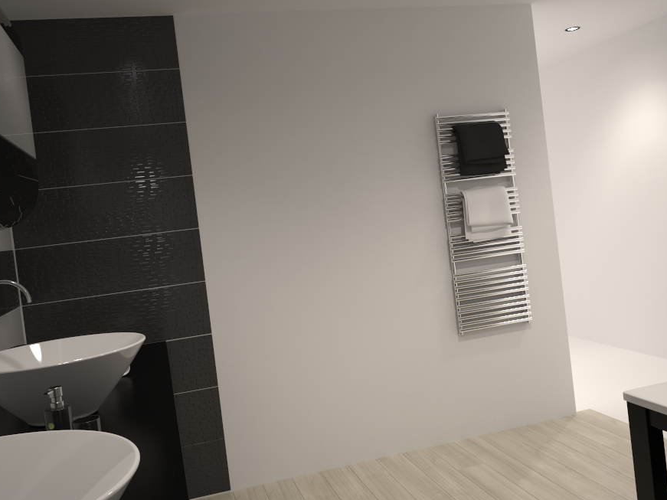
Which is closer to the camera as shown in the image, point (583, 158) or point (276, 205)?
point (276, 205)

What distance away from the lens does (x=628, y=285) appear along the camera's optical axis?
5.51 m

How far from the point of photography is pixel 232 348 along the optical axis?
364cm

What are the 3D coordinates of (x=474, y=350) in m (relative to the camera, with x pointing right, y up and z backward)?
(0.83, -0.59, -4.00)

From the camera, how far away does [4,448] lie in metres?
1.23

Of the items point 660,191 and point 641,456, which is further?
point 660,191

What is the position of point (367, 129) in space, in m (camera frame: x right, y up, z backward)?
(0.19, 0.68, -3.81)

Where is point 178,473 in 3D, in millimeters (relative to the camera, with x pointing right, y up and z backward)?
(-354, -508, -1568)

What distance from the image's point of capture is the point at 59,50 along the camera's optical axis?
3.38 metres

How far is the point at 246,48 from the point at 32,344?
1947 mm

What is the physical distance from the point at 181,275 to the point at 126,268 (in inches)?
10.9

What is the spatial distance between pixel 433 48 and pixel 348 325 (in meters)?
1.67

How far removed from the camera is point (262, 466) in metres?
3.69

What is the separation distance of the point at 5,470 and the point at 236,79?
8.97ft

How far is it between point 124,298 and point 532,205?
7.89 ft

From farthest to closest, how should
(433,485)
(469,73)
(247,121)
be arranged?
(469,73), (247,121), (433,485)

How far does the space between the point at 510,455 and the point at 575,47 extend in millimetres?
3462

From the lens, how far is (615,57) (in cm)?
529

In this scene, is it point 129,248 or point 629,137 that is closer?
point 129,248

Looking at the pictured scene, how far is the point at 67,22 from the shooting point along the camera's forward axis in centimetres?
339

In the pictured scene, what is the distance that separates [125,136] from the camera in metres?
3.47

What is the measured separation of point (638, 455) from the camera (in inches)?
90.5

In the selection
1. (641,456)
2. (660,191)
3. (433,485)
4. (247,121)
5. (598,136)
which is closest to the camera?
(641,456)
